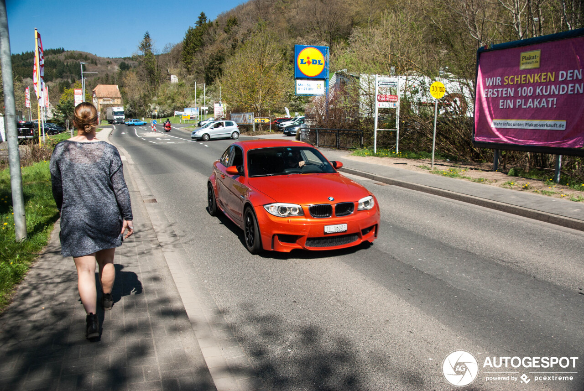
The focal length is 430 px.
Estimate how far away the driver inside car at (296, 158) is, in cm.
706.2
